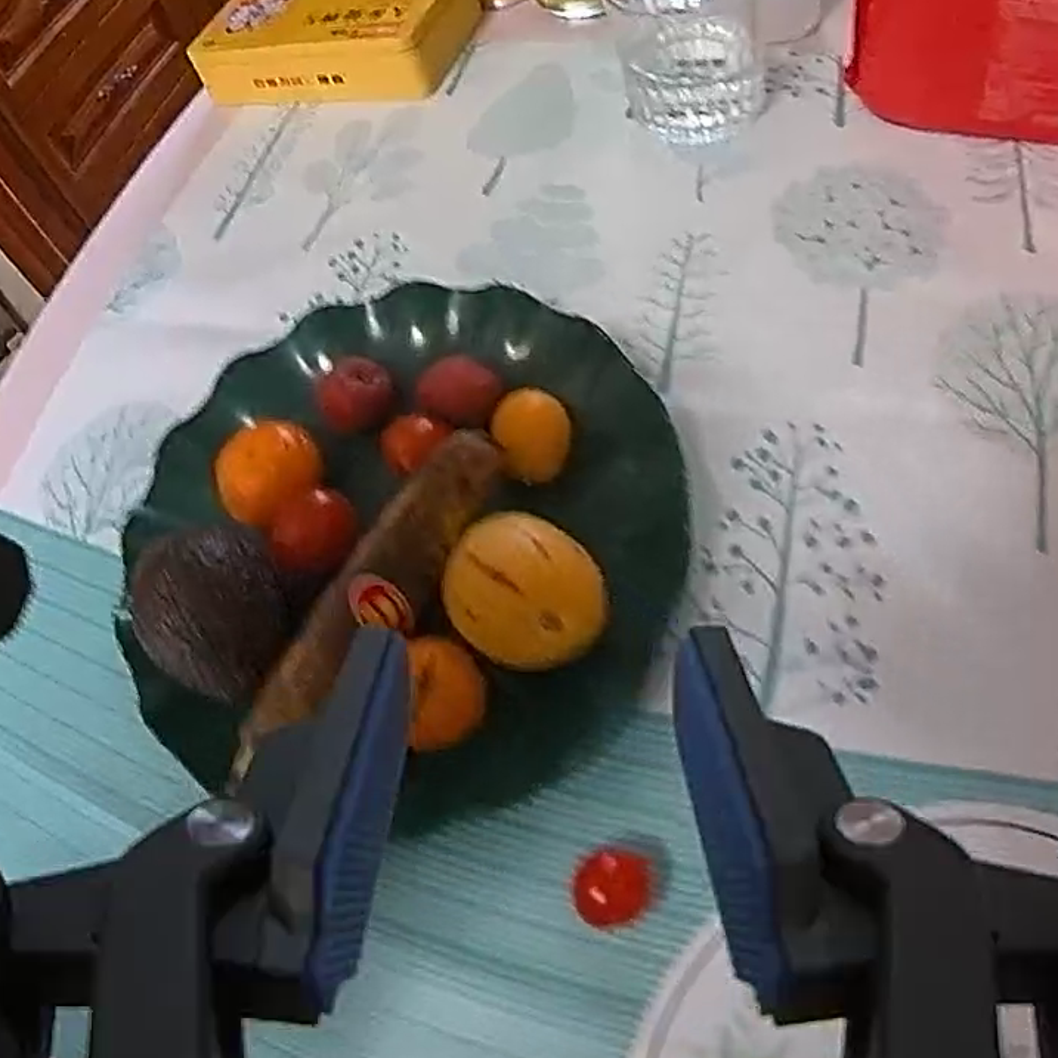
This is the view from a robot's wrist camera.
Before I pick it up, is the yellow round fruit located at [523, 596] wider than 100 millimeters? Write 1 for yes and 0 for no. 0
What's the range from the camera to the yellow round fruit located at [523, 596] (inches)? 11.4 inches
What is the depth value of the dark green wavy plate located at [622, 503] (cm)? 34.1 centimeters
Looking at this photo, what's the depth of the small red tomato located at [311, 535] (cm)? 34.2 centimeters
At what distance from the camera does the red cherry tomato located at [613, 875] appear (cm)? 26.2 centimeters
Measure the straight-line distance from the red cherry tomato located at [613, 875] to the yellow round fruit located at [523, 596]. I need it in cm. 9.7 centimeters
